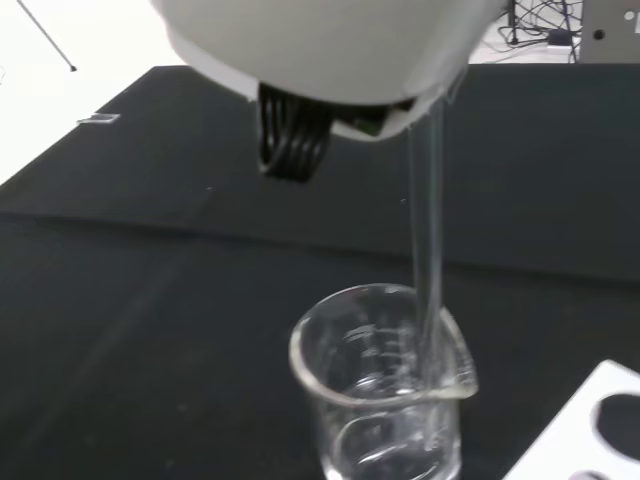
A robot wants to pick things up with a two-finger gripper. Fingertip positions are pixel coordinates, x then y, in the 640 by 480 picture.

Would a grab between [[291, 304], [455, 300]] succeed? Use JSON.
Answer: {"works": false, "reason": "misses"}

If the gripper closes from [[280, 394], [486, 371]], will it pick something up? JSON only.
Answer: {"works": true}

